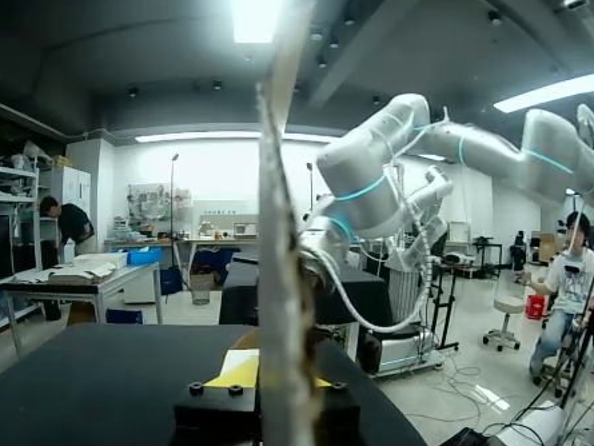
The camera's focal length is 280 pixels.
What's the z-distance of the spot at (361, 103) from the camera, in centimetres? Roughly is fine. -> The camera is 467 cm from the spot at (361, 103).
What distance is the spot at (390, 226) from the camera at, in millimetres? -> Its depth is about 485 mm.
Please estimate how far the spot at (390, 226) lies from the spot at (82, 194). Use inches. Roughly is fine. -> 163 in or so.
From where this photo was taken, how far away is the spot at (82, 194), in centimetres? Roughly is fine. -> Looks like 312 cm.
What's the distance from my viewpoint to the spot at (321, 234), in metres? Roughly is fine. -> It's 0.49 m away.
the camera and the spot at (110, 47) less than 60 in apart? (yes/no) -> No
